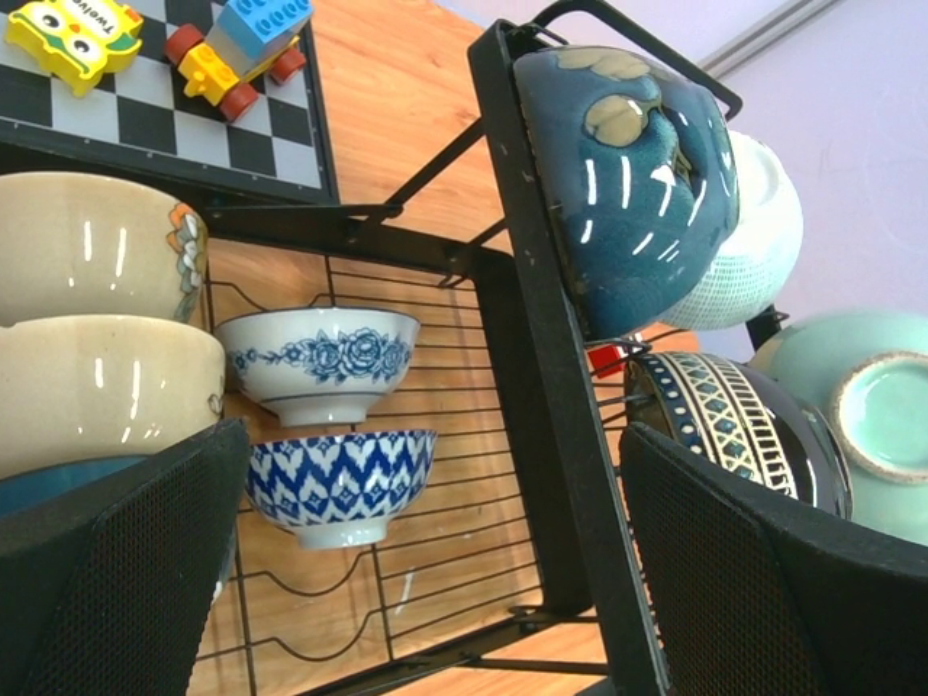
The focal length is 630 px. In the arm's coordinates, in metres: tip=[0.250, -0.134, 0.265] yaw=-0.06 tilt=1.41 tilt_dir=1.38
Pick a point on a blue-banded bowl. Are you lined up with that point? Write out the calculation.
Blue-banded bowl: pixel (334, 485)
Where the gripper would land if lowered vertically: (141, 559)
Offset right in the picture ≈ 0.059 m
Offset up in the picture ≈ 0.032 m
Picture right, in the arm's axes = (cos(yaw), sin(yaw)) = (cos(-0.06), sin(-0.06)) = (0.998, -0.060)
Picture up, in the arm's axes = (-sin(yaw), cos(yaw)) = (0.060, 0.998)
Move = offset right × picture right + offset up × picture up = 0.059 × (0.998, -0.060) + 0.032 × (0.060, 0.998) = (0.061, 0.028) m
Target = tip + move = (0.250, -0.134) + (0.061, 0.028) = (0.311, -0.106) m
Length of the move = √(0.061² + 0.028²) = 0.067 m
Lined up (within 0.02 m)? 0.067 ≥ 0.02, so no
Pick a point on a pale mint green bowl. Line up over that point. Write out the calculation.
Pale mint green bowl: pixel (915, 392)
Where the gripper would land if lowered vertically: (141, 559)
Offset right in the picture ≈ 0.215 m
Offset up in the picture ≈ 0.056 m
Picture right, in the arm's axes = (cos(yaw), sin(yaw)) = (cos(-0.06), sin(-0.06)) = (0.998, -0.060)
Picture up, in the arm's axes = (-sin(yaw), cos(yaw)) = (0.060, 0.998)
Move = offset right × picture right + offset up × picture up = 0.215 × (0.998, -0.060) + 0.056 × (0.060, 0.998) = (0.218, 0.043) m
Target = tip + move = (0.250, -0.134) + (0.218, 0.043) = (0.468, -0.091) m
Length of the move = √(0.218² + 0.043²) = 0.222 m
Lined up before moving (within 0.02 m)? 0.222 ≥ 0.02, so no
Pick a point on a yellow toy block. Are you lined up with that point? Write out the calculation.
Yellow toy block: pixel (206, 71)
Where the gripper would land if lowered vertically: (141, 559)
Offset right in the picture ≈ -0.039 m, after correcting for the viewing angle (in raw pixels, the point is right of the landing spot)
Offset up in the picture ≈ 0.295 m
Picture right, in the arm's axes = (cos(yaw), sin(yaw)) = (cos(-0.06), sin(-0.06)) = (0.998, -0.060)
Picture up, in the arm's axes = (-sin(yaw), cos(yaw)) = (0.060, 0.998)
Move = offset right × picture right + offset up × picture up = -0.039 × (0.998, -0.060) + 0.295 × (0.060, 0.998) = (-0.021, 0.297) m
Target = tip + move = (0.250, -0.134) + (-0.021, 0.297) = (0.229, 0.163) m
Length of the move = √((-0.021)² + 0.297²) = 0.298 m
Lined up (within 0.02 m)? 0.298 ≥ 0.02, so no
